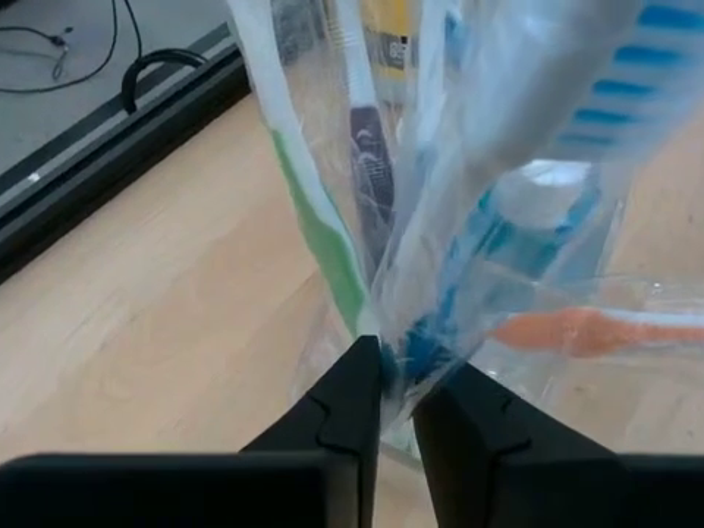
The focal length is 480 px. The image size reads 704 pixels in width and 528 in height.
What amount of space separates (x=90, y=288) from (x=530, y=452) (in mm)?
216

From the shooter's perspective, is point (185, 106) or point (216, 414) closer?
point (216, 414)

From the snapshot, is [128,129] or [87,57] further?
[87,57]

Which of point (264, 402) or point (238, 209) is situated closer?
point (264, 402)

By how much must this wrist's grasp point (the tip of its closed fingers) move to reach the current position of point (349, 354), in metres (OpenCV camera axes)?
(-0.010, -0.002, -0.016)

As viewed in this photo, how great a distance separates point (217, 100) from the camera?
10.45 inches

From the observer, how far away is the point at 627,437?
0.179m

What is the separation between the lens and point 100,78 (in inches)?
61.60

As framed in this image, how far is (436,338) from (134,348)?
158mm

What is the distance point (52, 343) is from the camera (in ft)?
0.674

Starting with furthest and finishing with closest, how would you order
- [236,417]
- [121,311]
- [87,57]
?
1. [87,57]
2. [121,311]
3. [236,417]

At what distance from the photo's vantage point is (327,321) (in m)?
0.206

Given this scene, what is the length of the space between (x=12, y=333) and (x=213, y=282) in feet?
0.298

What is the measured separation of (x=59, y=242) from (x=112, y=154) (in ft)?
0.166

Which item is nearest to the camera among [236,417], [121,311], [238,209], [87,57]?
[236,417]

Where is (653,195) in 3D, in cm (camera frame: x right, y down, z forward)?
(15.0, -3.4, 23.6)

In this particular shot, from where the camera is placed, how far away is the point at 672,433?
0.590 ft

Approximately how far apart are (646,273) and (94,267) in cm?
25.6

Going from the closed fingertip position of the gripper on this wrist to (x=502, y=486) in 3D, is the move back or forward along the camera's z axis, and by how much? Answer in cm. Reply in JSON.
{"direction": "back", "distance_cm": 5.2}

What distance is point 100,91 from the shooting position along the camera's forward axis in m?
1.533

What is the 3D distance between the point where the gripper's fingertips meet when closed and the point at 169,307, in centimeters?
13.8

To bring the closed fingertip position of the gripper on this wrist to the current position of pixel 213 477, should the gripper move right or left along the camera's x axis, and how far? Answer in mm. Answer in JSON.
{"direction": "left", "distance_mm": 20}

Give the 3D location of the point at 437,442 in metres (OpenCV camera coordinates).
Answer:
(0.015, 0.032, 0.084)

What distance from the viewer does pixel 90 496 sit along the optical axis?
0.118 feet

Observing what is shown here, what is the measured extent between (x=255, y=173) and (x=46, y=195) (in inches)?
3.98

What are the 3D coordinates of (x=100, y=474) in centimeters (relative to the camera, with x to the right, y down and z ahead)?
(-1.9, 1.6, 3.5)

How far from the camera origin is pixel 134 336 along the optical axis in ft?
0.677
